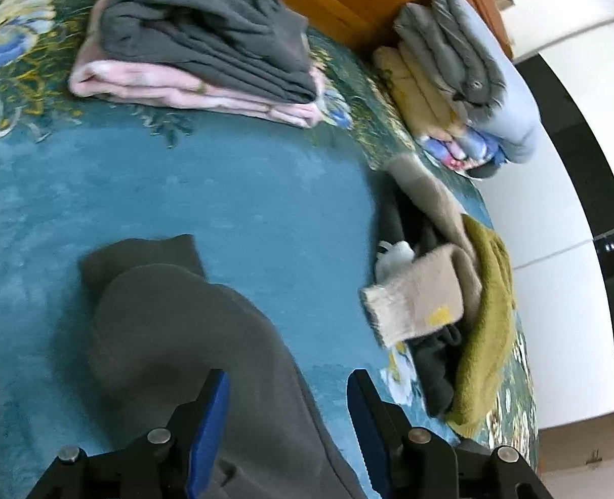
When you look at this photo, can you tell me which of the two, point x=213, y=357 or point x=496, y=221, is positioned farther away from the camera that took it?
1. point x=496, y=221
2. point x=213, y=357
1

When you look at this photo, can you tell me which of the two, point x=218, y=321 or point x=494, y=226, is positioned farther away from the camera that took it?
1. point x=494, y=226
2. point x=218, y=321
1

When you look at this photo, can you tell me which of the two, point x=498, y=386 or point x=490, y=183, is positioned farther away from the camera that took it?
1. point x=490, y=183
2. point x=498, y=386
1

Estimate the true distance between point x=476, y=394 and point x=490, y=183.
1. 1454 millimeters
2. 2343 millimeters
1

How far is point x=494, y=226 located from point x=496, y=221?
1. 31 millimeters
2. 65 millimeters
1

